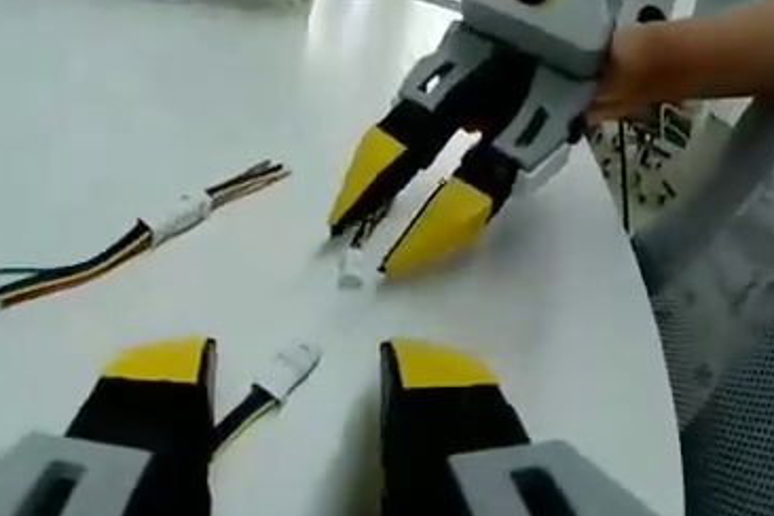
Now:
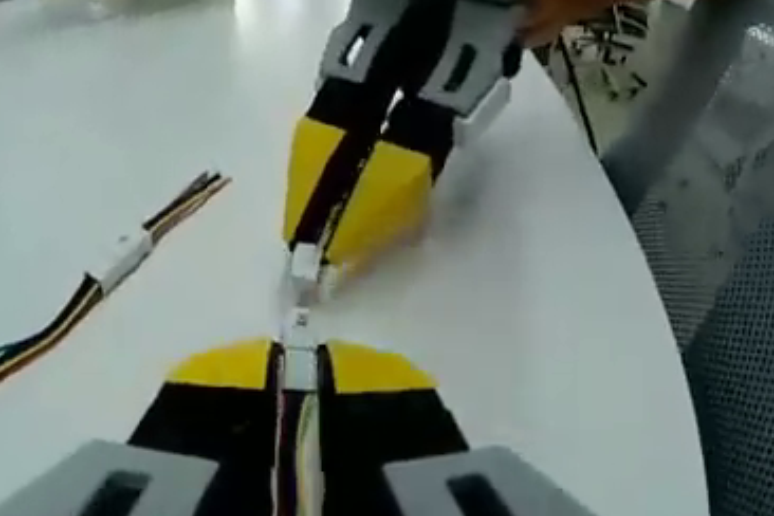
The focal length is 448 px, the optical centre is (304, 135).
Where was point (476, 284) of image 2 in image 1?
[507, 318]
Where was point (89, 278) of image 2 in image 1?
[142, 225]
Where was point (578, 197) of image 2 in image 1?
[606, 266]
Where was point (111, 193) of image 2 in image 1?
[171, 156]
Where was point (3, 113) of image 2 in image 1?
[70, 59]
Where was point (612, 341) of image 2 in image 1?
[619, 397]
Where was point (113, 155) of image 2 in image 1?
[178, 123]
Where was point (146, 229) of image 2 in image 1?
[208, 194]
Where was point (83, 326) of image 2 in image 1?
[125, 269]
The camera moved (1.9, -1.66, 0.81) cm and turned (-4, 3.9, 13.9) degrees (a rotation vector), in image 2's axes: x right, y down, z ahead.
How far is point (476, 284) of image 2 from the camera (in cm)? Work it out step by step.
In image 1: (507, 318)
Lens distortion: too large to triangulate
Depth: about 16.7 cm
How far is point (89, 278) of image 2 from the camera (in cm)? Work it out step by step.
In image 1: (142, 225)
Lens distortion: too large to triangulate
Depth: about 15.6 cm
